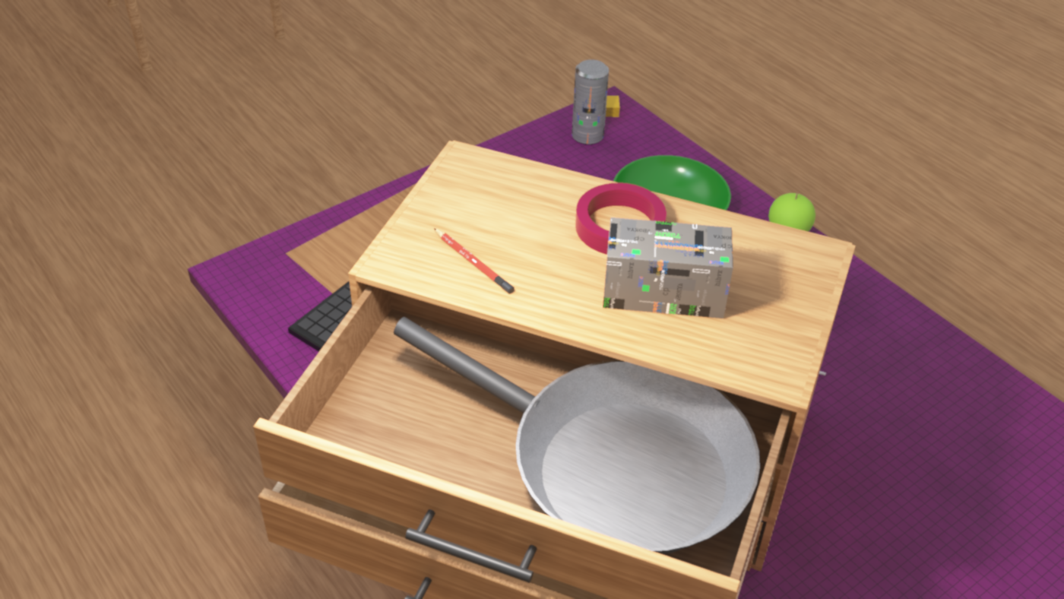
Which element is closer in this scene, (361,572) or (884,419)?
(361,572)

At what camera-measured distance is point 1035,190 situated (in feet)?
9.403

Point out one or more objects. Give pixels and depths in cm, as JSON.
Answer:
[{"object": "pencil", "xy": [476, 261], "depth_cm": 125.8}]

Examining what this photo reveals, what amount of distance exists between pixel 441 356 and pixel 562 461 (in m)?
0.166

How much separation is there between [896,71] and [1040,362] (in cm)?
110.9

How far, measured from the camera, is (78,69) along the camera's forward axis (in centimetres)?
316.4

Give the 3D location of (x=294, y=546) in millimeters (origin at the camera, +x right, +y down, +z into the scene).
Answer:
(-247, 256, 1203)

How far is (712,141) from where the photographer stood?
117.60 inches

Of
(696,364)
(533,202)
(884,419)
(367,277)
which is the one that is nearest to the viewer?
(696,364)

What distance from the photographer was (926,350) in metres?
1.581

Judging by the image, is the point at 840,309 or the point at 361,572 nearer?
the point at 361,572

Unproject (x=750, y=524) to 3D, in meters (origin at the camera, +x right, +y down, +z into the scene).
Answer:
(0.200, 0.205, 1.059)

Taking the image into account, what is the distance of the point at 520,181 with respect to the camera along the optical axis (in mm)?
1376

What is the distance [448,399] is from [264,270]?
0.540 m

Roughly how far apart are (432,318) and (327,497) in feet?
0.871

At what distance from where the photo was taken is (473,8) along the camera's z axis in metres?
3.440

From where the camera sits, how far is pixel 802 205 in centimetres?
170.6

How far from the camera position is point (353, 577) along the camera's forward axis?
2.033 meters
